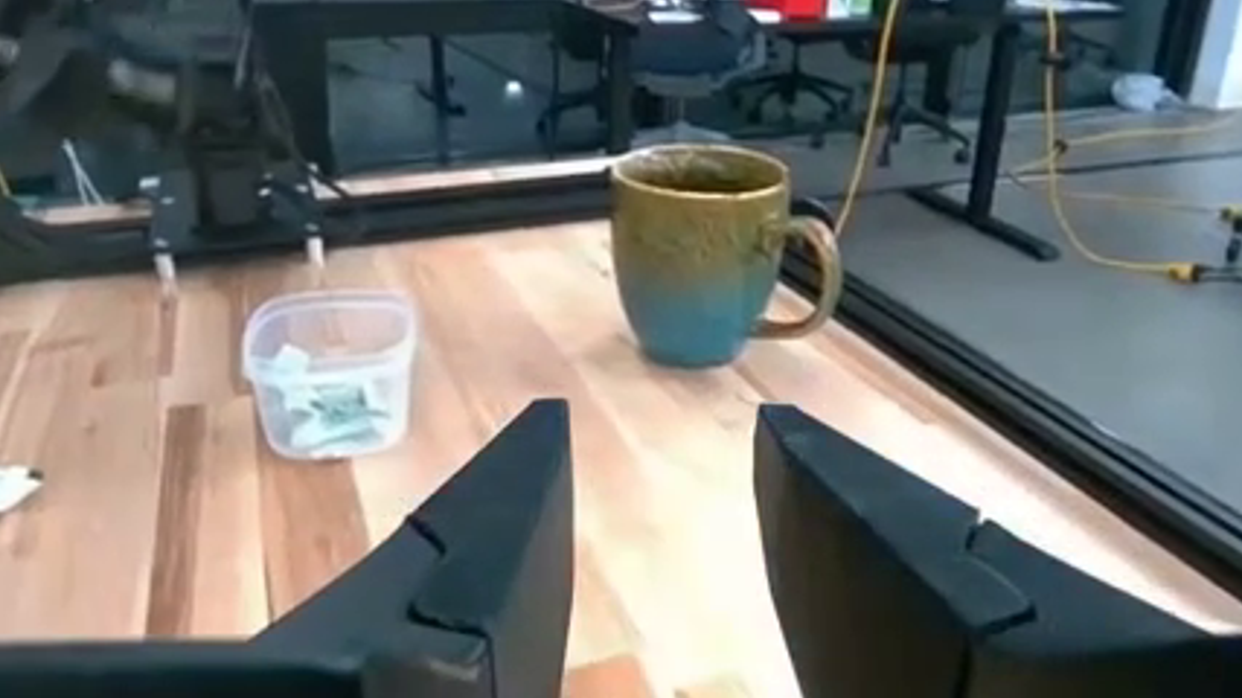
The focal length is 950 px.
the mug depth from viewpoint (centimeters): 50
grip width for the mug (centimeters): 11
